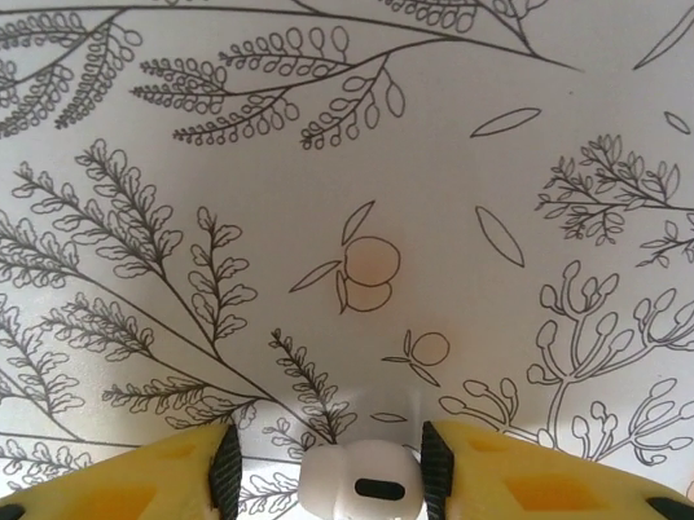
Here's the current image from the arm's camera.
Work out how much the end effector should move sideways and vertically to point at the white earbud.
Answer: Right 0.5 centimeters, down 0.2 centimeters.
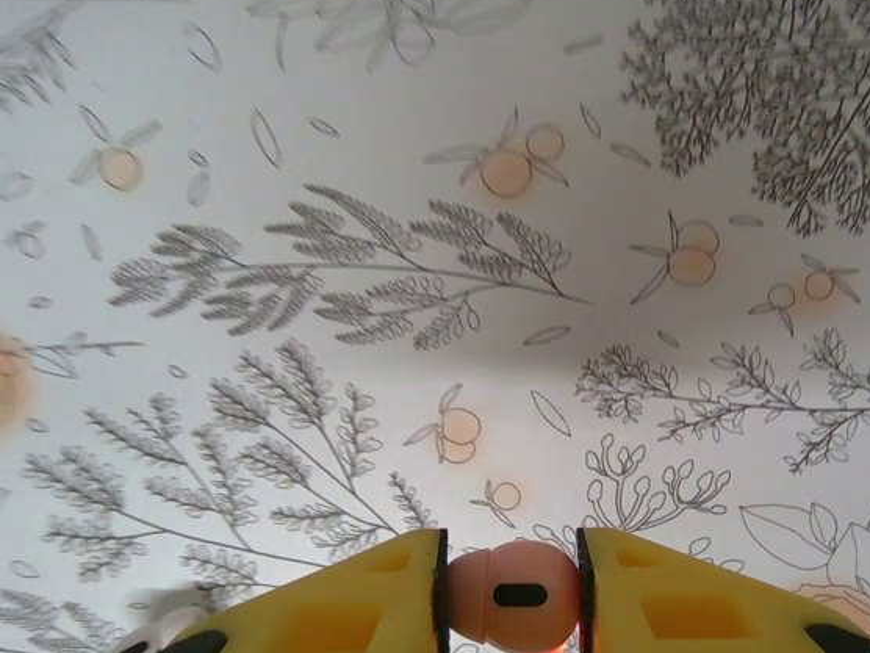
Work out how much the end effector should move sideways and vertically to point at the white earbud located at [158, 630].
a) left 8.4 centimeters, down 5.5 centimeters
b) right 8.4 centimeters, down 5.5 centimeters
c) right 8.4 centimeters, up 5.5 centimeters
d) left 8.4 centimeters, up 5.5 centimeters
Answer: a)
